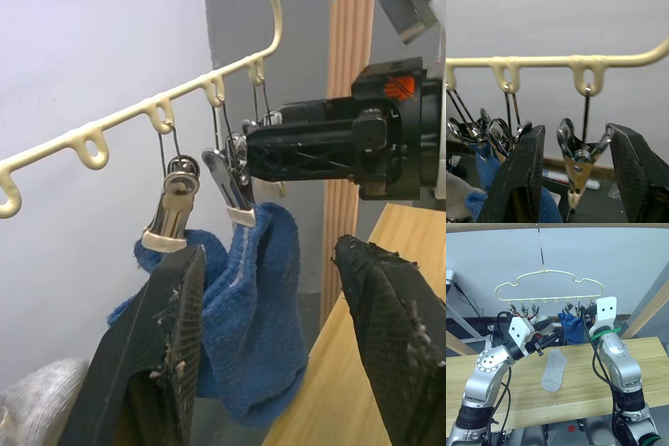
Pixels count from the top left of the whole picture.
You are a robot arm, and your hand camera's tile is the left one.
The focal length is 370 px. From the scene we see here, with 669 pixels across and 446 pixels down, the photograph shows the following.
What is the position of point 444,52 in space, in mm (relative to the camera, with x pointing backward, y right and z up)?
(-130, 82, 63)

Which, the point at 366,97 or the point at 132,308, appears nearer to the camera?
the point at 132,308

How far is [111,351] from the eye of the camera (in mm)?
64

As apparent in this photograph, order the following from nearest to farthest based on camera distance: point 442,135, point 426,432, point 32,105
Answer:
1. point 426,432
2. point 442,135
3. point 32,105

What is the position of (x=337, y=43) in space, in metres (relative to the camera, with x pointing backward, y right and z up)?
(-0.534, 0.170, 0.269)

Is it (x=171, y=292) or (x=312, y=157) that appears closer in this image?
(x=171, y=292)

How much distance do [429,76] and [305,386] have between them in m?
0.254

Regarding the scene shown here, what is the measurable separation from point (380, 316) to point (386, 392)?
15 millimetres

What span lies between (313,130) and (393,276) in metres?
0.093

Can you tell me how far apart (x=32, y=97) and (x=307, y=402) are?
588 mm

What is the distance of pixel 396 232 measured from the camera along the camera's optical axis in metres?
0.477

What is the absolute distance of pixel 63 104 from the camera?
2.091ft

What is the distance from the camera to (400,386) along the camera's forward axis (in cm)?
6.5

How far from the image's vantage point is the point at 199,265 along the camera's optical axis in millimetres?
90

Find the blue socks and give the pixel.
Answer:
(256, 307)

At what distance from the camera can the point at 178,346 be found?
66 millimetres

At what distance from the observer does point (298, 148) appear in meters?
0.153

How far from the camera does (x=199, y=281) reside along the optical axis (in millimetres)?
89
